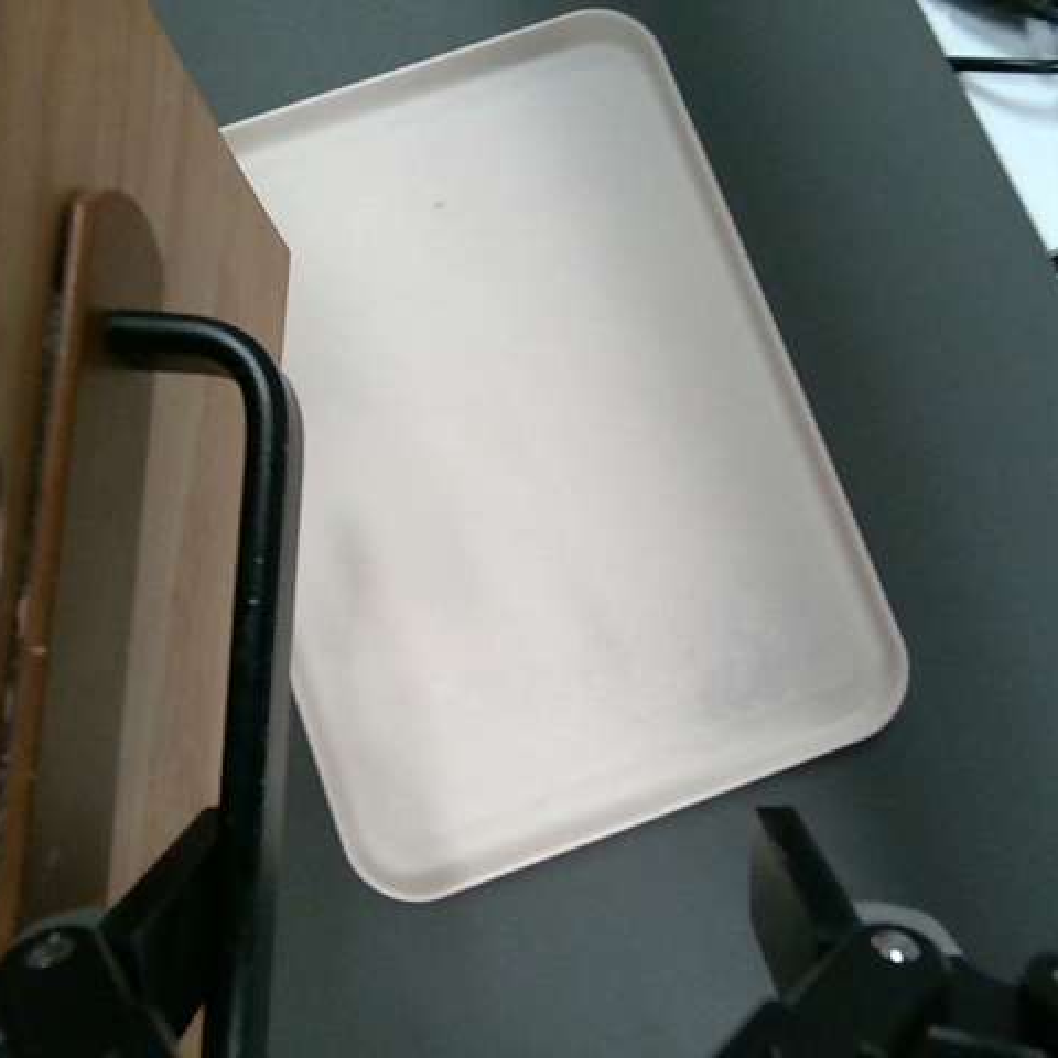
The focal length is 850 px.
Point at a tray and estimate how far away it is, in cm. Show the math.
Position in the image: (556, 439)
Edge pixels: (378, 78), (650, 819)
Size in pixels = sqrt((650 - 378)^2 + (819 - 78)^2) = 789 px
True size ≈ 38.6 cm
Depth = focal length * true size / size in pixels = 850 * 38.6 / 789 = 41.6 cm
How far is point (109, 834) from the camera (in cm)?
15.5
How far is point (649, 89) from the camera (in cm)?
43.2
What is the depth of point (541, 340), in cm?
41.3
